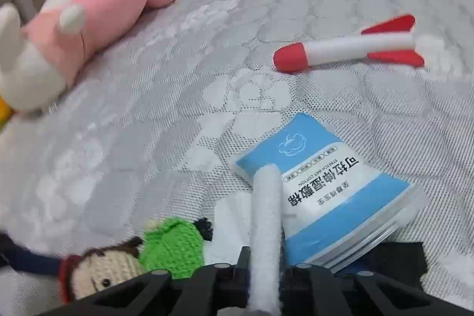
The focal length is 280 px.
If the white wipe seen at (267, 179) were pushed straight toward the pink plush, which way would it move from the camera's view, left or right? left
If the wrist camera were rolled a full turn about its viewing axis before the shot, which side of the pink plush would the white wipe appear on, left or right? right
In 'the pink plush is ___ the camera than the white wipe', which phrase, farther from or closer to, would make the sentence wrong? closer to
